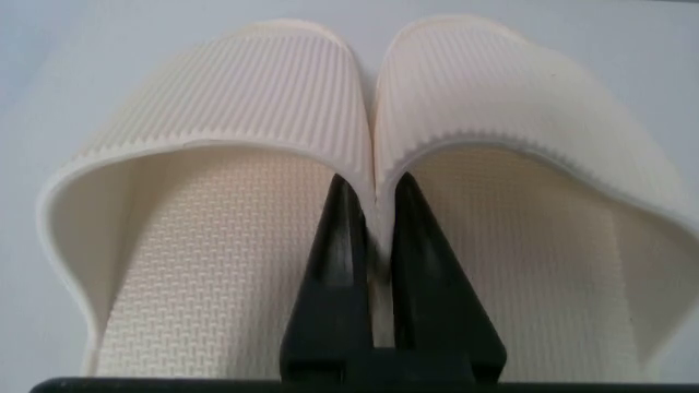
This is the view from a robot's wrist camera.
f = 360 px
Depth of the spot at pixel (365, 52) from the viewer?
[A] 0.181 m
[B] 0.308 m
A
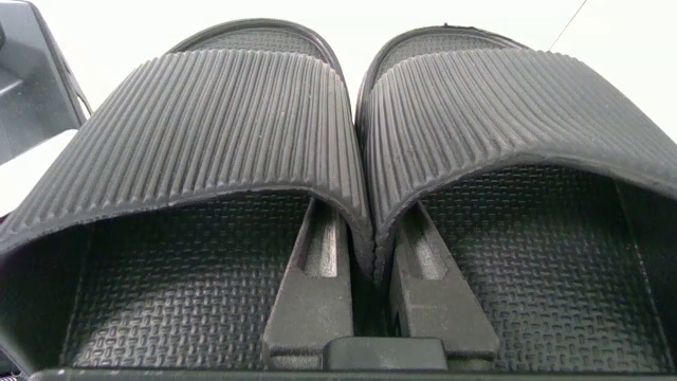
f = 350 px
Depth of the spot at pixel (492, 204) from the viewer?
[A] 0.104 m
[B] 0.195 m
A
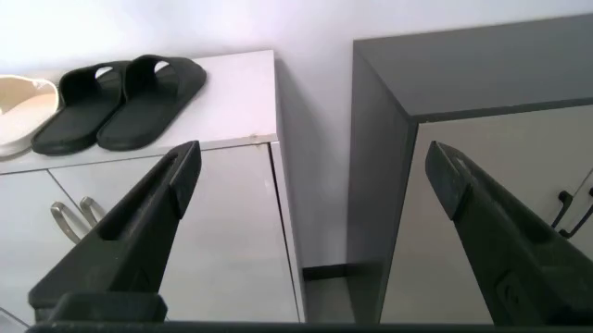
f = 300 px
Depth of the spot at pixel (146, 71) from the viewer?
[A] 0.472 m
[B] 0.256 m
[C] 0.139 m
A
